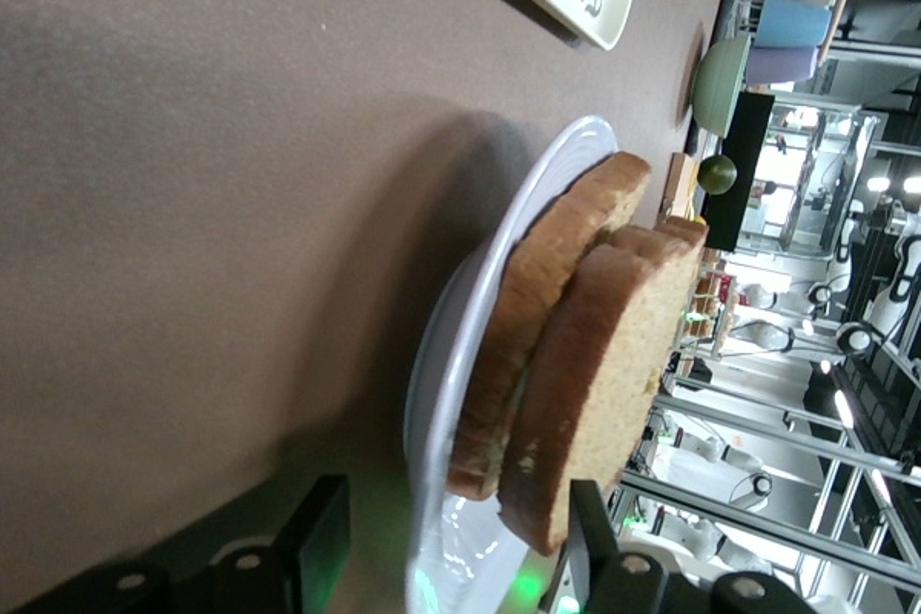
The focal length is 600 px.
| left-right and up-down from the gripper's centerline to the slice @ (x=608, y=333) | right: 1.6 inches / up: 2.1 inches |
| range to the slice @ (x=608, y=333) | 6.5 inches |
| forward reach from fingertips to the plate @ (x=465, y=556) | 3.0 inches |
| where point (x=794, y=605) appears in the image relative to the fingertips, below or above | below |
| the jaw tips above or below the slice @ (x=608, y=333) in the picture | below |
